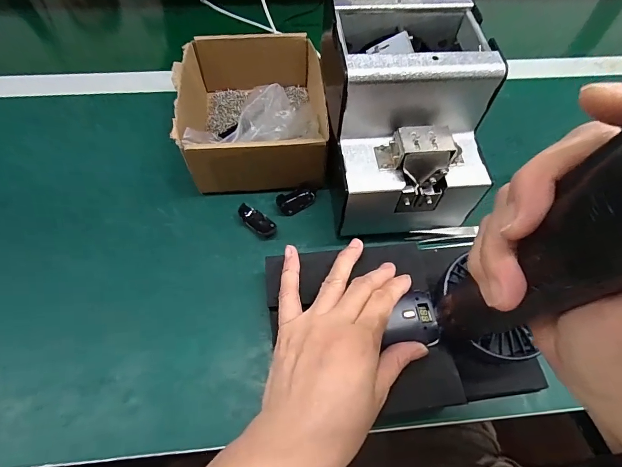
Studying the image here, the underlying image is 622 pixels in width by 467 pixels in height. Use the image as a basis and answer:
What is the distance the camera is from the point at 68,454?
0.283m

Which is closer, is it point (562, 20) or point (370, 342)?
point (370, 342)

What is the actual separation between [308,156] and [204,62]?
0.190 meters

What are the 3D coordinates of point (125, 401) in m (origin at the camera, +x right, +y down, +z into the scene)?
(-0.151, 0.137, 0.303)

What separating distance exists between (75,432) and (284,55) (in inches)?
17.04

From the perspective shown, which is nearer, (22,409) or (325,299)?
(325,299)

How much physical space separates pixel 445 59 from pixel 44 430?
427mm

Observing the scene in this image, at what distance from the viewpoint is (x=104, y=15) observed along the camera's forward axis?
1377 mm

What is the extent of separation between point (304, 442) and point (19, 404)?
0.258 metres

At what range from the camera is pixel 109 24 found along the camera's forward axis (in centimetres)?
136.4

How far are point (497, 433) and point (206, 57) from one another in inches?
25.66

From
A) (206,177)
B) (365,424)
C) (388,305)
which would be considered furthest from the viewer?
(206,177)

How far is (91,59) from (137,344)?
1260 mm

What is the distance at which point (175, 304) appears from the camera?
0.345 metres

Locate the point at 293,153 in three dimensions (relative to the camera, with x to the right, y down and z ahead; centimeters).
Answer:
(-1.7, -8.0, 37.0)

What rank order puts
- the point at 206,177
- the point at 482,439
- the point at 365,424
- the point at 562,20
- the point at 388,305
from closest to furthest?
the point at 365,424, the point at 388,305, the point at 206,177, the point at 482,439, the point at 562,20

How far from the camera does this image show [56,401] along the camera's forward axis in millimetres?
308

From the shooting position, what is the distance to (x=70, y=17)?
51.73 inches

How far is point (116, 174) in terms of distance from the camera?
1.363ft

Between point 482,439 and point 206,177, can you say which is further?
point 482,439

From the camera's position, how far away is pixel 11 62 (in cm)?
108.5

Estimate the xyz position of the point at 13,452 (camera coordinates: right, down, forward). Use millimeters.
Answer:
(-227, 167, 284)

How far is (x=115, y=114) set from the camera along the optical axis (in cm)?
45.5
